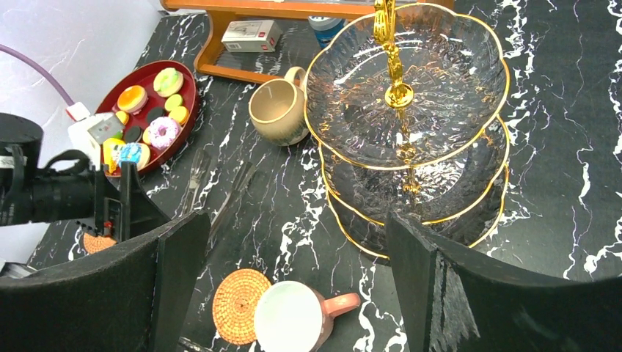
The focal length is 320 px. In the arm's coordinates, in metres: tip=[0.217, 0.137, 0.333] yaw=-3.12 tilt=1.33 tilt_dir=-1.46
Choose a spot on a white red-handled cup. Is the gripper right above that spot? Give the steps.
White red-handled cup: at (293, 319)
Going straight down, the gripper lands at: (387, 287)
Offset right in the picture ≈ -0.095 m
Offset up in the picture ≈ -0.039 m
Picture right, in the arm's axes = (cos(yaw), sin(yaw)) = (cos(-3.12), sin(-3.12)) = (-1.000, -0.022)
Picture up, in the arm's axes = (-sin(yaw), cos(yaw)) = (0.022, -1.000)
Move = offset right · picture right + offset up · picture up = -0.095 · (-1.000, -0.022) + (-0.039) · (0.022, -1.000) = (0.094, 0.041) m
New position = tip + move = (0.217, 0.137) + (0.094, 0.041) = (0.311, 0.178) m
Length of the move = √(0.094² + 0.041²) = 0.103 m
Lined up (within 0.02 m)? 0.103 ≥ 0.02, so no
